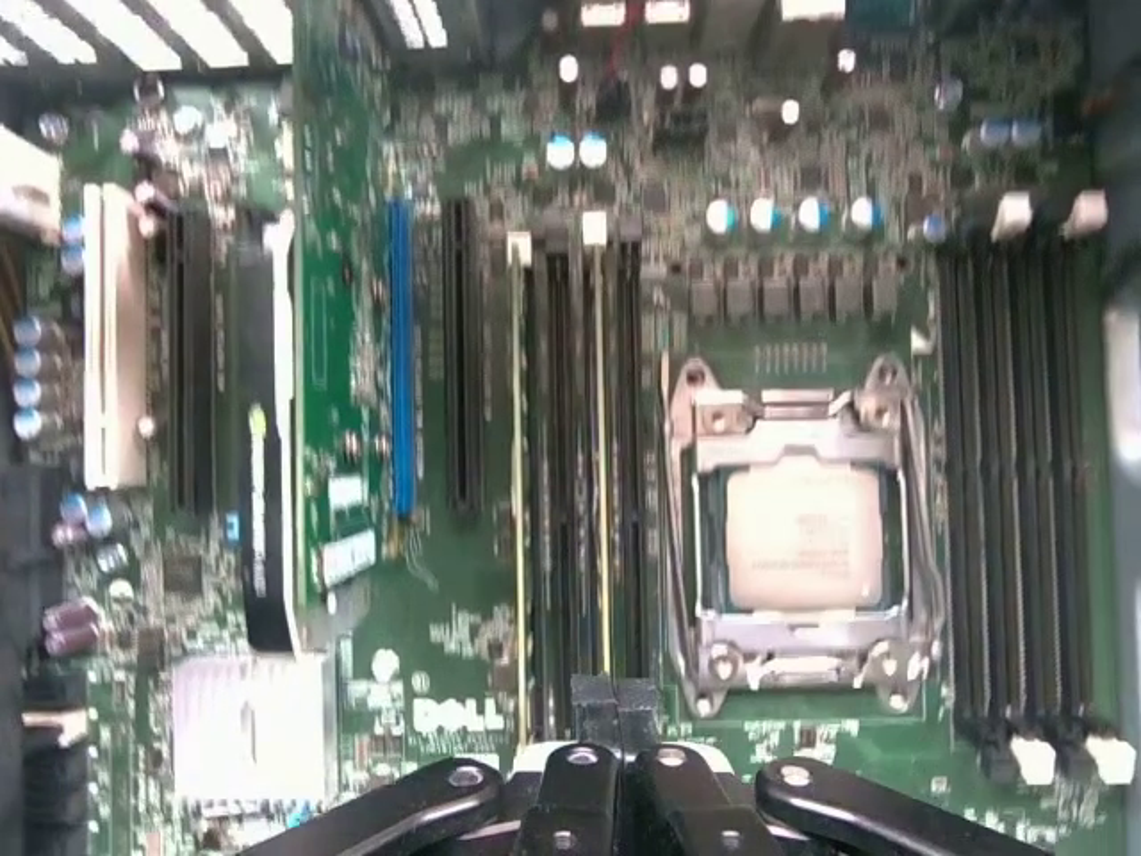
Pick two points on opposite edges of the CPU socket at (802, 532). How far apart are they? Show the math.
Real span ≈ 8.4 cm
Endpoints: (799, 390), (807, 686)
Span in pixels = √((807 - 799)² + (686 - 390)²) = 296 px
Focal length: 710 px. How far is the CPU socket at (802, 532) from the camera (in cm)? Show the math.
Distance from the camera = focal length · real span / span in pixels = 710 · 8.4 / 296 = 20.1 cm
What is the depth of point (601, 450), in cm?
20.6
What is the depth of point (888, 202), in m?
0.207
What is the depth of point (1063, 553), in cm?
20.0
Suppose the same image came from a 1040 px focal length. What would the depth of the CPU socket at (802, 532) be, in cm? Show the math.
Distance from the camera = focal length · real span / span in pixels = 1040 · 8.4 / 296 = 29.5 cm
